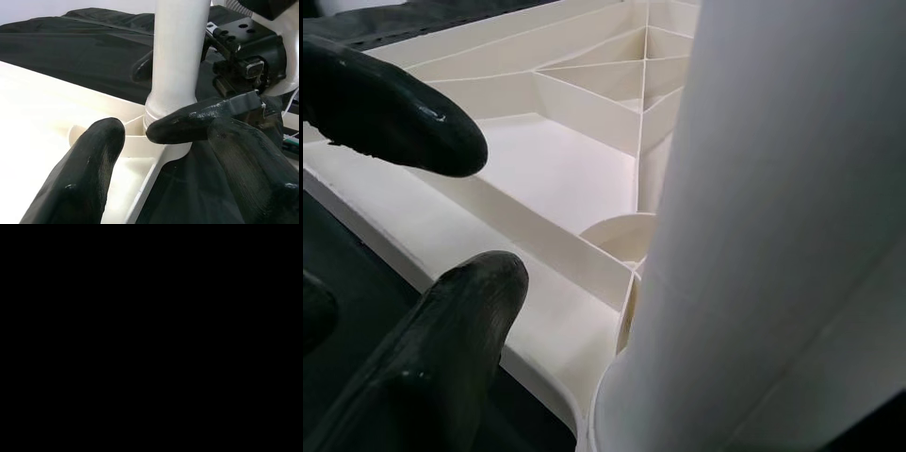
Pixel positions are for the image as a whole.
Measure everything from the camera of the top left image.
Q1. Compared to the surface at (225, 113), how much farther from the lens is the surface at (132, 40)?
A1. The extra depth of the surface at (132, 40) over the surface at (225, 113) is 277 millimeters.

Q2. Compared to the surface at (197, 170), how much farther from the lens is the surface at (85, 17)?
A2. The extra depth of the surface at (85, 17) over the surface at (197, 170) is 310 millimeters.

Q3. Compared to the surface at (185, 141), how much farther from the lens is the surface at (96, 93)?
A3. The extra depth of the surface at (96, 93) over the surface at (185, 141) is 85 millimeters.

